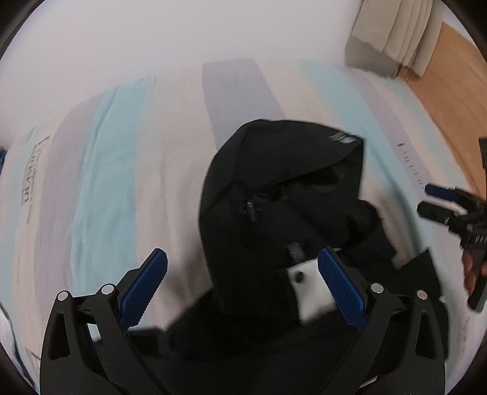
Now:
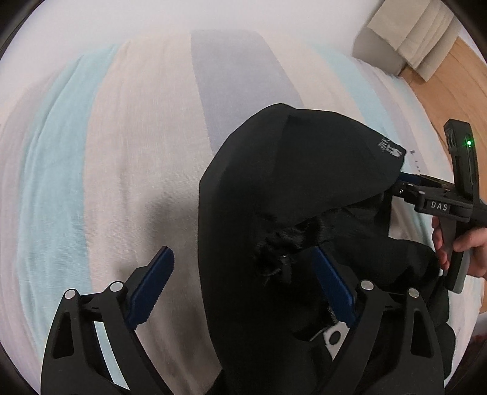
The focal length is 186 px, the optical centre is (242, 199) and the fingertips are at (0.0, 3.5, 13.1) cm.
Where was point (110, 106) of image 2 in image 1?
[150, 125]
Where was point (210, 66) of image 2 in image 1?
[217, 95]
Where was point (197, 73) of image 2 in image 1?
[207, 102]
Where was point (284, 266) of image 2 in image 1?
[250, 209]
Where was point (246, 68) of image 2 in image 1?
[243, 94]
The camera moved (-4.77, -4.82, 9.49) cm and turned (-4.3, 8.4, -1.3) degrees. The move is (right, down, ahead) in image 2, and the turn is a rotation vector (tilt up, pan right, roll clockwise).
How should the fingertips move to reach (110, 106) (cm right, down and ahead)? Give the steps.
Same point in image 1: (150, 125)
Lens distortion: too large to triangulate
Depth by eye ≈ 16.8 cm
Right of the camera ≈ -16.7 cm
Down from the camera ≈ -11.7 cm
From the fingertips = (right, down, depth) - fingertips = (-16.7, -11.7, 16.8) - (0.0, 3.5, 13.1) = (-16.7, -15.2, 3.7) cm
If I closed now, would that point be between the fingertips? no
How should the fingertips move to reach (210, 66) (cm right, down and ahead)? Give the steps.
Same point in image 1: (217, 95)
Lens distortion: too large to triangulate
Depth by eye ≈ 21.7 cm
Right of the camera ≈ -4.7 cm
Down from the camera ≈ -19.3 cm
From the fingertips = (right, down, depth) - fingertips = (-4.7, -19.3, 21.7) - (0.0, 3.5, 13.1) = (-4.7, -22.8, 8.6) cm
If I closed now, would that point be between the fingertips? no
